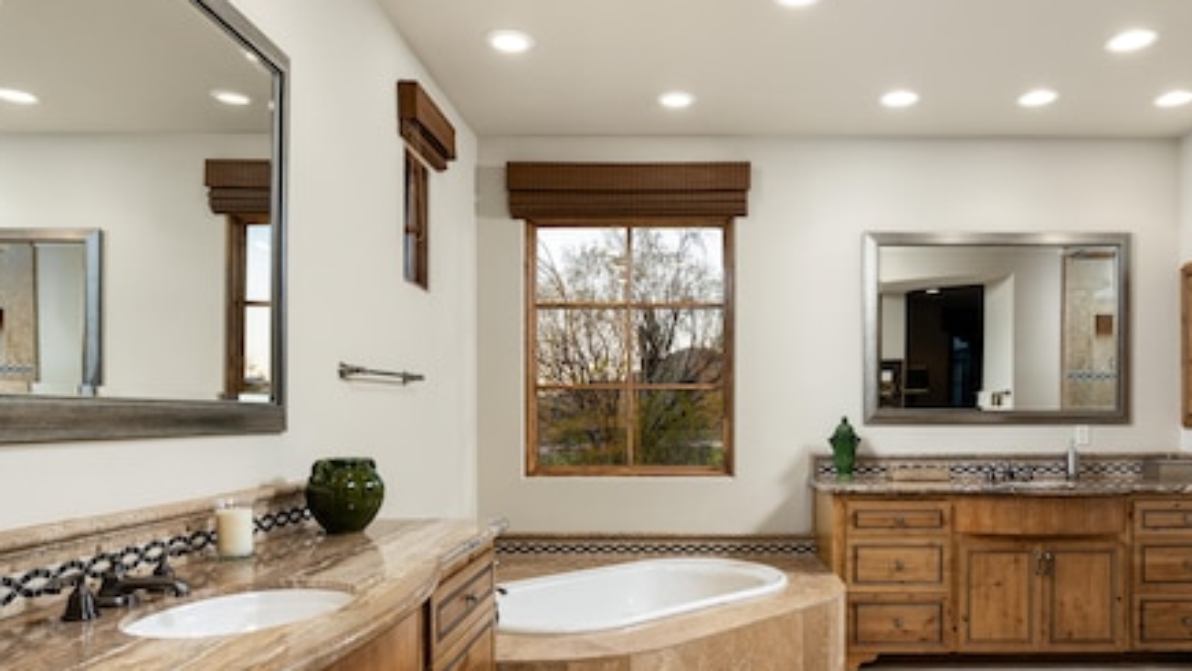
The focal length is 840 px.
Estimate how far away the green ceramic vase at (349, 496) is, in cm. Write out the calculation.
Edges: (304, 495), (385, 495)
True size ≈ 21.5 cm
Size in the image = 385 − 304 = 81 px
Depth = focal length × true size / size in the image = 840 × 21.5 / 81 = 223.0 cm
